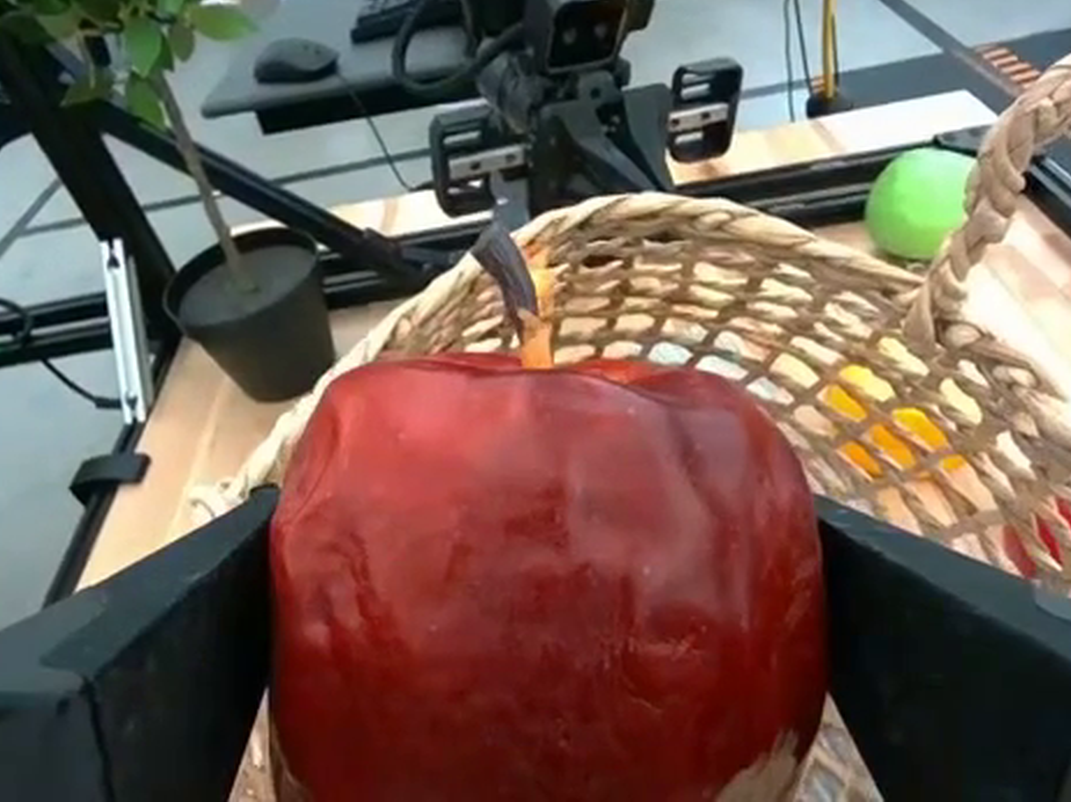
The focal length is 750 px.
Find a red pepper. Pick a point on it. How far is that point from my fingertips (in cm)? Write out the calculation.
Where the fingertips would meet: at (548, 516), depth: about 10.9 cm
Red pepper: at (550, 585), depth: about 7.4 cm
Forward = object depth - fingertip depth = 7.4 - 10.9 = -3.5 cm
Right of the fingertips: about -0.3 cm
Down from the fingertips: about 0.1 cm
Straight-line distance = sqrt(forward^2 + right^2 + down^2) = sqrt((-3.5)^2 + (-0.3)^2 + 0.1^2) = 3.5 cm
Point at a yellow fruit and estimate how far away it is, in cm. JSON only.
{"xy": [909, 418], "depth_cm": 31.9}
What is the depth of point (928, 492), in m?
0.32
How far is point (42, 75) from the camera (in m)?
0.51
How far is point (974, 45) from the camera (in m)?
2.44
